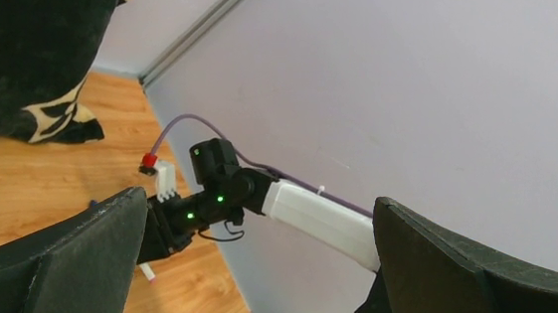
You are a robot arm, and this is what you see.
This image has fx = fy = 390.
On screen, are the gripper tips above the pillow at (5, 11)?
No.

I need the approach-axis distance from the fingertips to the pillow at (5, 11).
~30.7 cm.

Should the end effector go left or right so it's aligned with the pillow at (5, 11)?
Left.

